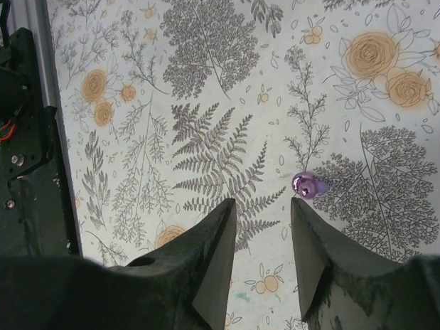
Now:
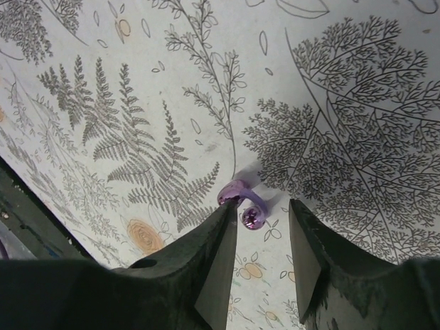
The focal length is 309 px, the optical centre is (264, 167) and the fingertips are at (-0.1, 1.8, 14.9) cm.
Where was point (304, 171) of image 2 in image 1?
[345, 200]
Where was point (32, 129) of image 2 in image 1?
[129, 136]
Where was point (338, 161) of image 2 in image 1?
[369, 197]
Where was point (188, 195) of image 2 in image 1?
[245, 209]
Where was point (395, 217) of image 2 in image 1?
[396, 239]
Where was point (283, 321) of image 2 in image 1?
out of view
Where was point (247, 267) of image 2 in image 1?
[266, 280]
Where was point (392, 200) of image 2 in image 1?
[396, 227]
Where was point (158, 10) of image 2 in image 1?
[292, 96]
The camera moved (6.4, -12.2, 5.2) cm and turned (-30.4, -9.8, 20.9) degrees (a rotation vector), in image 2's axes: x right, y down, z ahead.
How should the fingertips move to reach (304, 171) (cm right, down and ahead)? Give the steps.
Match in image 1: (345, 200)
Lens distortion: small
Corrected for the turn = (345, 200) rotated by (30.4, 9.8, -20.9) degrees = (393, -24)
Parallax in y = -24 - 171 = -195 px
Pixels from centre = -24 - 167 = -191 px
Depth = (focal length * move down - pixels from centre * move ahead) / parallax = (309 * (-12.2) - (-191) * 5.2) / (-195) = (-3769.8 - (-993.2)) / (-195) = -2776.6 / (-195) = 14.2 cm
Right of the camera = (x - centre x) * depth / focal length = (304 - 264) * 14.2 / 309 = 1.8 cm
Down from the camera = (y - centre y) * depth / focal length = (171 - 167) * 14.2 / 309 = 0.2 cm
Offset = (right, down, depth) - fingertips = (1.8, 0.2, 14.2) - (-0.1, 1.8, 14.9) = (1.9, -1.6, -0.7) cm
If I closed now, would that point be between the fingertips? maybe
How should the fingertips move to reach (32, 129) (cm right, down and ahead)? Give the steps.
Match in image 1: (129, 136)
Lens distortion: small
Corrected for the turn = (129, 136) rotated by (30.4, 9.8, -20.9) degrees = (137, 7)
Parallax in y = 7 - 129 = -122 px
Pixels from centre = 7 - 167 = -160 px
Depth = (focal length * move down - pixels from centre * move ahead) / parallax = (309 * (-12.2) - (-160) * 5.2) / (-122) = (-3769.8 - (-832)) / (-122) = -2937.8 / (-122) = 24.1 cm
Right of the camera ~ -18.4 cm
Down from the camera ~ -3.0 cm
Offset = (right, down, depth) - fingertips = (-18.4, -3.0, 24.1) - (-0.1, 1.8, 14.9) = (-18.3, -4.8, 9.2) cm
If I closed now, would that point be between the fingertips? no
